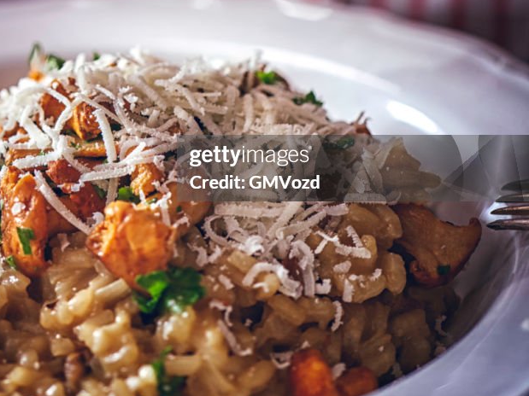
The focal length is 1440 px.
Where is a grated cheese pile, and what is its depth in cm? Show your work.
Position in the image: (155, 134)
Endpoints: (1, 92), (368, 253)
Apparent size = √((368 - 1)² + (253 - 92)²) = 401 px
Physical size ≈ 9.1 cm
Depth = focal length × physical size / apparent size = 1440 × 9.1 / 401 = 32.7 cm
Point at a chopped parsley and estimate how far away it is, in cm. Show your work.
Position in the image: (168, 290)
Endpoints: (134, 300), (200, 282)
Apparent size = √((200 - 134)² + (300 - 282)²) = 68 px
Physical size ≈ 1.4 cm
Depth = focal length × physical size / apparent size = 1440 × 1.4 / 68 = 29.6 cm
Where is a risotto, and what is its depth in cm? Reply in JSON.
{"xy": [114, 269], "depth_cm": 29.9}
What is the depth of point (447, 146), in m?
0.371
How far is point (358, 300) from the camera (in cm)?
30.5
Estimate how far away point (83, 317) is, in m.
0.297
